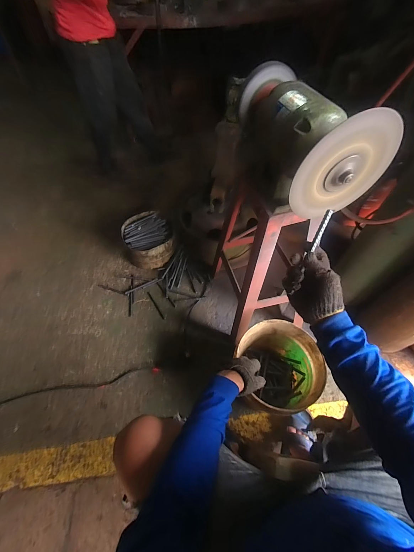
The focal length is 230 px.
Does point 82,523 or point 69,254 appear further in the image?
point 69,254

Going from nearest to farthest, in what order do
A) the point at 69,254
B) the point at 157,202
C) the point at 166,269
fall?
the point at 166,269 → the point at 69,254 → the point at 157,202

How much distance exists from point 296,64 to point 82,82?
184.4cm

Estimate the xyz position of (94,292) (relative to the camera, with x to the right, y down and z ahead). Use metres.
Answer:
(-0.601, 0.086, 1.245)

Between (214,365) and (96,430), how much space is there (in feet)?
1.72

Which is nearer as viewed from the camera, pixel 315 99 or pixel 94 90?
pixel 315 99

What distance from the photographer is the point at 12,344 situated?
1.11 metres

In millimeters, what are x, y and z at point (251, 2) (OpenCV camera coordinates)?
(348, -2133, 1823)

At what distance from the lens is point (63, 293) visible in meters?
1.26

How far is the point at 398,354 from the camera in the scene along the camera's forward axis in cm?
109.8

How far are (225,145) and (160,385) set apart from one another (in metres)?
1.09

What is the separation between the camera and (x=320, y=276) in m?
0.44

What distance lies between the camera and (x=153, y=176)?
1845 mm

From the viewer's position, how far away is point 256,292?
83.7cm

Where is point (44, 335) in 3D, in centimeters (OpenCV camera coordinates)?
(-79.3, 29.2, 114.0)

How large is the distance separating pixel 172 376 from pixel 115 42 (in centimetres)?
189.8

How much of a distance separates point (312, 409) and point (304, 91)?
3.528ft

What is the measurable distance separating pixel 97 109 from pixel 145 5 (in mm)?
804

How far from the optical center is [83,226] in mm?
1629

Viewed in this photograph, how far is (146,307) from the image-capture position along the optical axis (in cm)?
121.3

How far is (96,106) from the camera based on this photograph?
1.46 metres

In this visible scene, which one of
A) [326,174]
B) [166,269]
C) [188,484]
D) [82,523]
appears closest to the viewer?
[188,484]

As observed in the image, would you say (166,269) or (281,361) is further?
(166,269)
